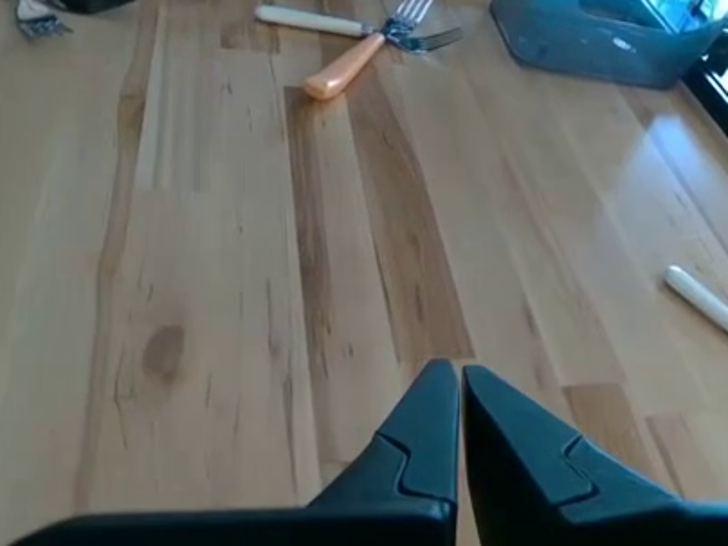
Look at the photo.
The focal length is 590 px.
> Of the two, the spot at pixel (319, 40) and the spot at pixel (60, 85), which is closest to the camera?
The spot at pixel (60, 85) is closer to the camera.
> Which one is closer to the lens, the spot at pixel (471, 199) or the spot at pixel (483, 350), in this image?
That's the spot at pixel (483, 350).
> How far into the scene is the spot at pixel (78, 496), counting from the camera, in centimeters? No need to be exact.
Looks like 23 centimeters.
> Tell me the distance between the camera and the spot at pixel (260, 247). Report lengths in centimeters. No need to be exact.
Its depth is about 32 centimeters.
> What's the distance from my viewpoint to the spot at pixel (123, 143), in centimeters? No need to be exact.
The camera is 36 centimeters from the spot at pixel (123, 143).
